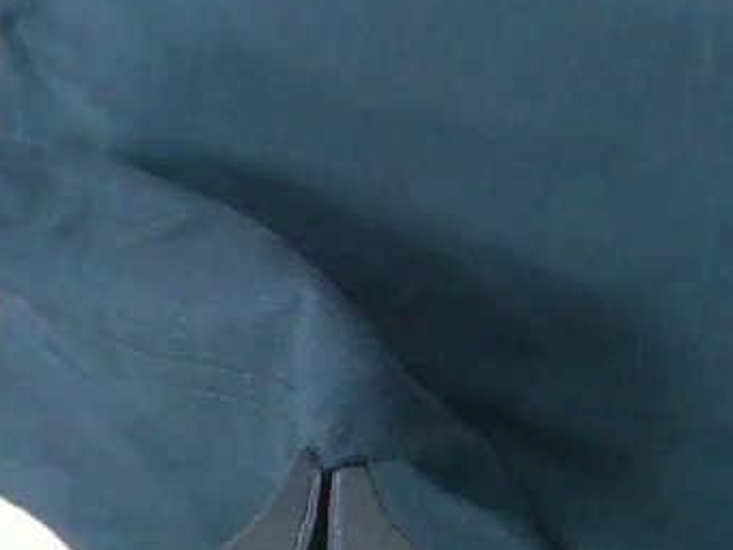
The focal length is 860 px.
### Tell me how much more distant the black t-shirt at column 596, row 158 is than the point at column 406, row 434.
34mm

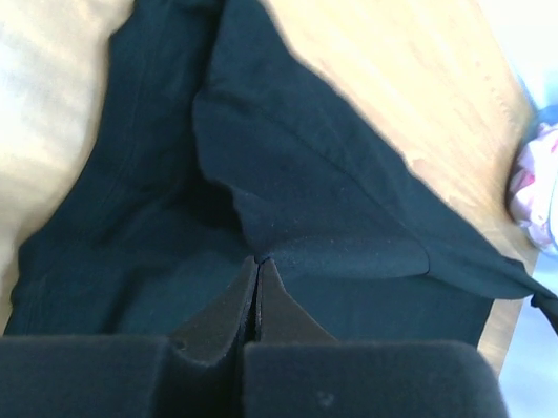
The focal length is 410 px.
### Tell me how much more distant the point at column 517, row 83 is than the point at column 8, row 105.
434mm

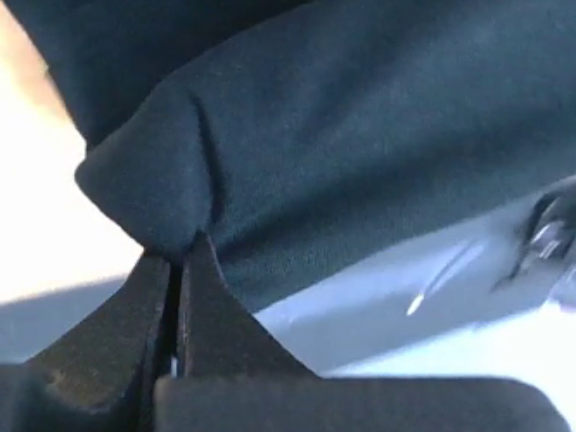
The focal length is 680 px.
### Tell me how much more distant the point at column 396, row 327 is than the point at column 120, row 277.
154mm

